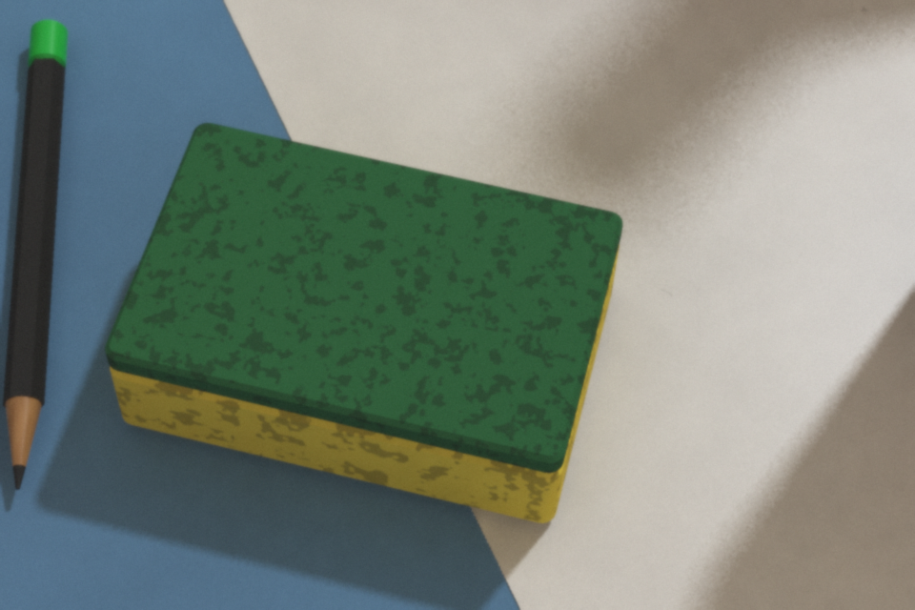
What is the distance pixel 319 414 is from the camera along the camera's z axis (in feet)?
1.17

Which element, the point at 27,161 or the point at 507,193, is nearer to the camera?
the point at 507,193

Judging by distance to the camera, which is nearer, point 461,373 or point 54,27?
point 461,373

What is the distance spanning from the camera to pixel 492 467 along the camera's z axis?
0.36 m

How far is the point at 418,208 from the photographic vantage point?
1.242 ft

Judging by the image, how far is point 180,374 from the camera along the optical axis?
35.9 cm

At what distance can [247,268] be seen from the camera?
1.215 feet

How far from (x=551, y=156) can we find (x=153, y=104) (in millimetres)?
89

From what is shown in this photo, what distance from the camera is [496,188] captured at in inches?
15.02

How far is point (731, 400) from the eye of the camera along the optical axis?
0.39 meters

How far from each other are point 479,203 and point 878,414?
0.299ft

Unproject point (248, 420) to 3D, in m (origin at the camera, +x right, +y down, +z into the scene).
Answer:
(-0.040, 0.022, 0.367)

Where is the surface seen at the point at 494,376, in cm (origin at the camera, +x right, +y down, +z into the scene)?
(0.7, 1.3, 35.9)

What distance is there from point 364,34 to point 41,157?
7.9 cm

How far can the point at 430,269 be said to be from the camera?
14.62 inches

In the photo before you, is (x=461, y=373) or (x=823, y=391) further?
(x=823, y=391)

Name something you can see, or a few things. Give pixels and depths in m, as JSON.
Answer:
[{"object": "pencil", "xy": [34, 239], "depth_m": 0.398}]

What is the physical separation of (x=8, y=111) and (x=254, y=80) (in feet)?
0.18
